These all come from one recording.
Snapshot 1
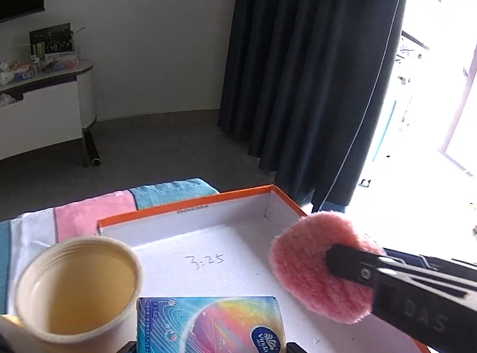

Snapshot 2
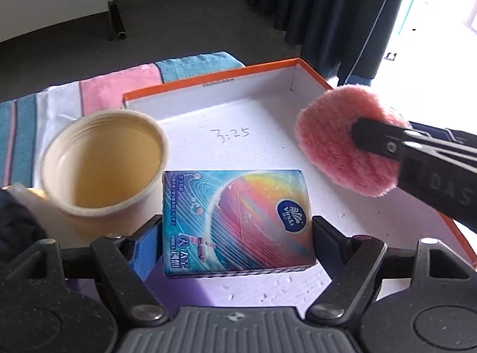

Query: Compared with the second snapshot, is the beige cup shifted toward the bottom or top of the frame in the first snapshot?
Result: Bottom.
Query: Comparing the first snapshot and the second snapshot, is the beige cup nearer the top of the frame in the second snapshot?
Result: Yes.
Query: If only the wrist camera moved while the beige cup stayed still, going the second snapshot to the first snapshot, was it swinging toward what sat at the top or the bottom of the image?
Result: The top.
